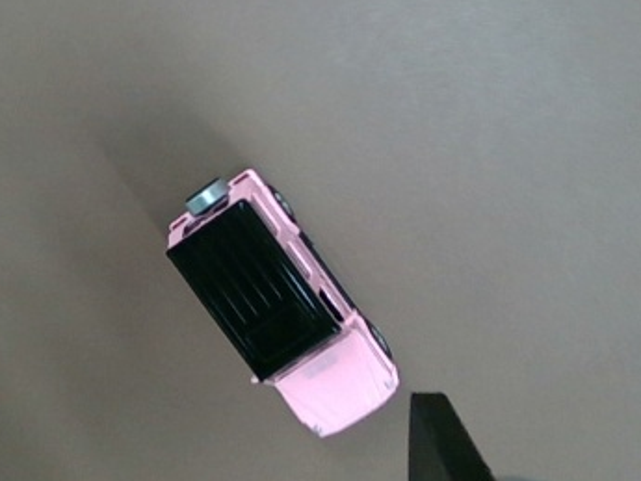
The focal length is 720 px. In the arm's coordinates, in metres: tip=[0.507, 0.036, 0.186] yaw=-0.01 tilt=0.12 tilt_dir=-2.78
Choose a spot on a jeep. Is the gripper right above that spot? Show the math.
Jeep: pixel (279, 303)
Going straight down, the gripper lands at: (254, 240)
Gap right in the image ≈ 0.010 m
Gap up in the image ≈ -0.027 m
Image right, in the arm's axes = (cos(yaw), sin(yaw)) = (cos(-0.01), sin(-0.01)) = (1.000, -0.010)
Image up, in the arm's axes = (-sin(yaw), cos(yaw)) = (0.010, 1.000)
Move = gap right × image right + gap up × image up = 0.010 × (1.000, -0.010) + (-0.027) × (0.010, 1.000) = (0.010, -0.027) m
New position = tip + move = (0.507, 0.036) + (0.010, -0.027) = (0.517, 0.009) m
Length of the move = √(0.010² + (-0.027)²) = 0.029 m
Lined up (within 0.02 m)? 0.029 ≥ 0.02, so no
